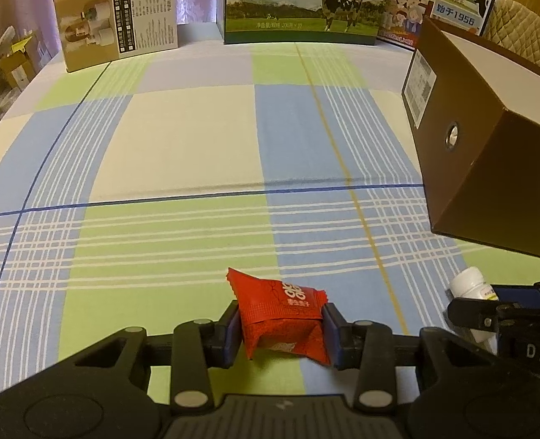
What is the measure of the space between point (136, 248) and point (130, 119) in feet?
0.547

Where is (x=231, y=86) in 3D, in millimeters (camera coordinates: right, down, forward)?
(-46, -157, 347)

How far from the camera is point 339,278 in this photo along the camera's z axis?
200mm

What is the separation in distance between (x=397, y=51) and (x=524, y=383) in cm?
59.7

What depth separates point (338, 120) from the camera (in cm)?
31.6

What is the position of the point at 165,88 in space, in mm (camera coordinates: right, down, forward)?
(-126, -157, 340)

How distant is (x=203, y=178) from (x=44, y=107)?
0.278 meters

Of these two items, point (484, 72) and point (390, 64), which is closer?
point (484, 72)

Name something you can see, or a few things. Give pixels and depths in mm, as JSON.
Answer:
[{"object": "milk carton box", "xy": [301, 6], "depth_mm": 409}, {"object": "red snack packet", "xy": [280, 301], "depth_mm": 139}, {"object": "brown box", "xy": [504, 199], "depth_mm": 184}, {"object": "bottle", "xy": [467, 282], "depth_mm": 172}, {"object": "tan box", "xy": [120, 14], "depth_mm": 340}]

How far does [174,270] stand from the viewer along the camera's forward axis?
7.70 inches

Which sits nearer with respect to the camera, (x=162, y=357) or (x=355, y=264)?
(x=162, y=357)

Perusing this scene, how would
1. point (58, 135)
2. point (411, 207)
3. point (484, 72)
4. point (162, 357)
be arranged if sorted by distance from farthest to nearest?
point (484, 72) → point (58, 135) → point (411, 207) → point (162, 357)

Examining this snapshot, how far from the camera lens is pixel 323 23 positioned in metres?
0.441

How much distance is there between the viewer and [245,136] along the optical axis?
287 millimetres

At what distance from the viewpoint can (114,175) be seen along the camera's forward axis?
0.246 meters

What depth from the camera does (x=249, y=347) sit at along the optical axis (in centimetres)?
13.2

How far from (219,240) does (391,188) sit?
15.2cm

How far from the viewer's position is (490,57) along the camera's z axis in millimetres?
294
